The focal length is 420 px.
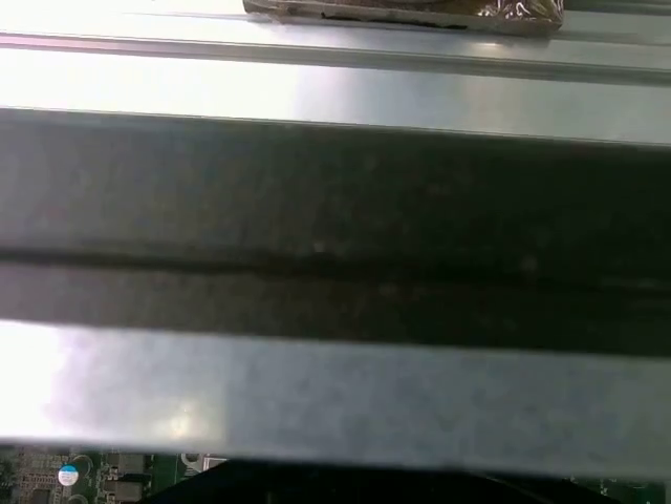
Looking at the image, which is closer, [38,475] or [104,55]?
[38,475]

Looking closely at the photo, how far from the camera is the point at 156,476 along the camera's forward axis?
163mm

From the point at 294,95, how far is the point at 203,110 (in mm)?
46

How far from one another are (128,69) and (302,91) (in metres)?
0.09

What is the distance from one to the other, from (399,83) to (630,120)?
4.76 inches

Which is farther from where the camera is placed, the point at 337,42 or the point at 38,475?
the point at 337,42

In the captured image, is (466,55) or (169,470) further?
(466,55)

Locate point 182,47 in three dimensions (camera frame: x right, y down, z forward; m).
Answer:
(-0.077, -0.107, 0.211)

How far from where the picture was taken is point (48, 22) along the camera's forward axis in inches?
8.24

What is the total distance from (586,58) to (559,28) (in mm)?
21

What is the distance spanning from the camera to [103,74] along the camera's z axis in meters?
0.21

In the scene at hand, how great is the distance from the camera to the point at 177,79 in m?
0.21

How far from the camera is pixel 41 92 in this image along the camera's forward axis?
0.20 meters

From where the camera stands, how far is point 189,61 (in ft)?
0.69

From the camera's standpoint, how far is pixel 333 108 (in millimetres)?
211

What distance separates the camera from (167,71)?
21.0 centimetres

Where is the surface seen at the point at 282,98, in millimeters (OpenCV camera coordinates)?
(-26, -80, 211)
